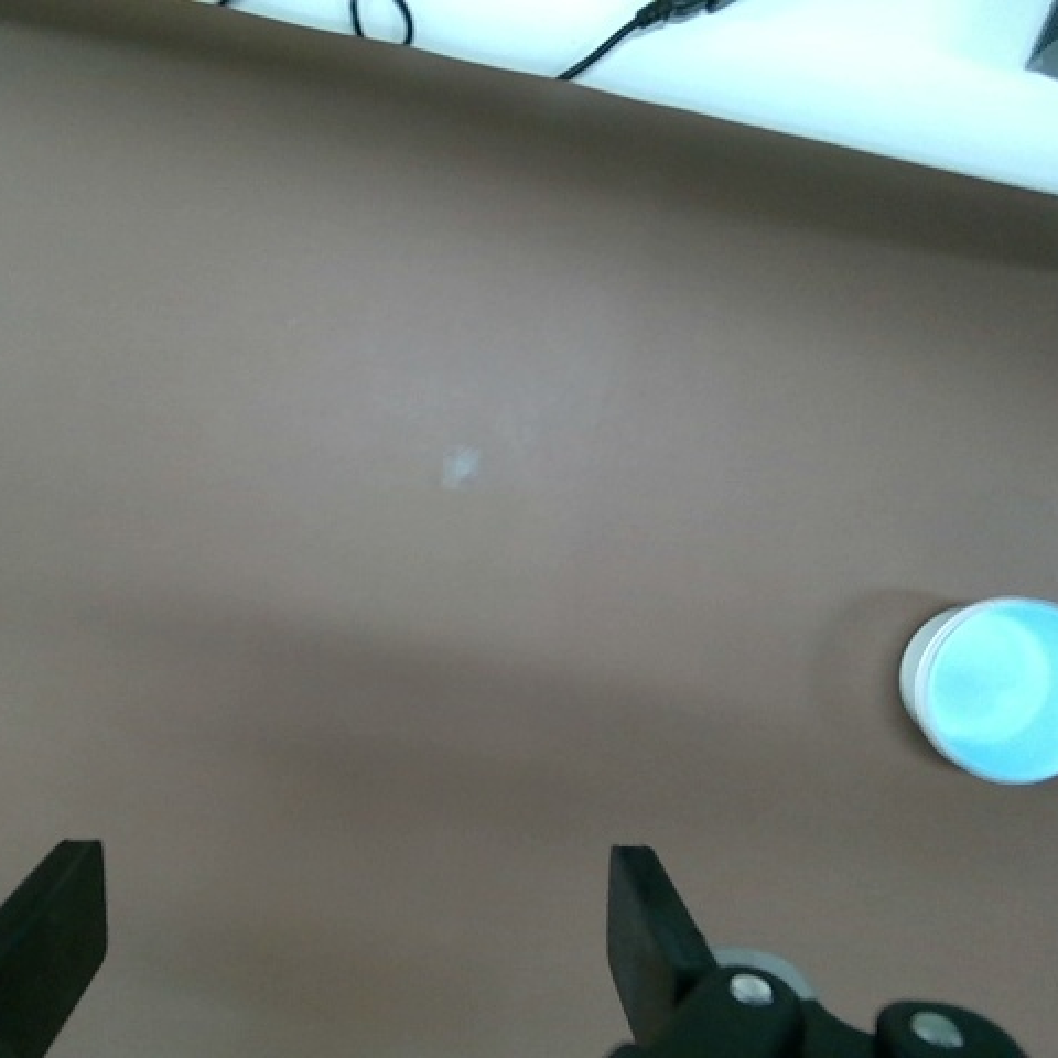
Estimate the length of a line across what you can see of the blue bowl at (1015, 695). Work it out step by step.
Real size ≈ 12.8 cm
Edge pixels: (1005, 598), (1005, 783)
Size in the image = 783 - 598 = 185 px
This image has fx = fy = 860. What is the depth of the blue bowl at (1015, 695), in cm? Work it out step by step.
Depth = focal length · real size / size in the image = 860 · 12.8 / 185 = 59.5 cm
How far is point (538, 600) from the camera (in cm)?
61.8
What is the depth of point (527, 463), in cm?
61.4
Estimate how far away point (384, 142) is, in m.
0.609
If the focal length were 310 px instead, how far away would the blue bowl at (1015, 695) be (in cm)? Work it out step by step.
Depth = focal length · real size / size in the image = 310 · 12.8 / 185 = 21.4 cm
